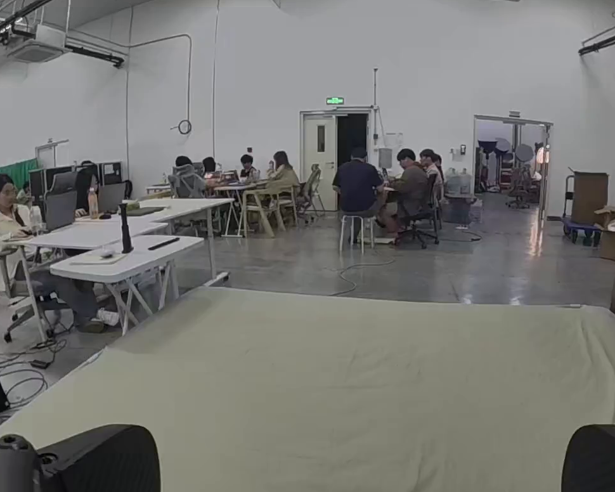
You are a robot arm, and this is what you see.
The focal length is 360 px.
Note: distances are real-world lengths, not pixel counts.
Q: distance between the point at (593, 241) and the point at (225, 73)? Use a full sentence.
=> The distance separating the point at (593, 241) and the point at (225, 73) is roughly 7.68 metres.
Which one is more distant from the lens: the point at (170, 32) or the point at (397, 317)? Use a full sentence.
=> Given the point at (170, 32) and the point at (397, 317), the farther one from the lens is the point at (170, 32).
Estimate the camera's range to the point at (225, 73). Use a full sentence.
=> The point at (225, 73) lies at roughly 7.14 metres from the camera.
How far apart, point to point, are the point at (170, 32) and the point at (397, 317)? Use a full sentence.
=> The real-world distance between the point at (170, 32) and the point at (397, 317) is approximately 8.64 metres.
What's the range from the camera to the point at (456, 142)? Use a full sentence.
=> In camera coordinates, the point at (456, 142) has a depth of 6.44 metres.
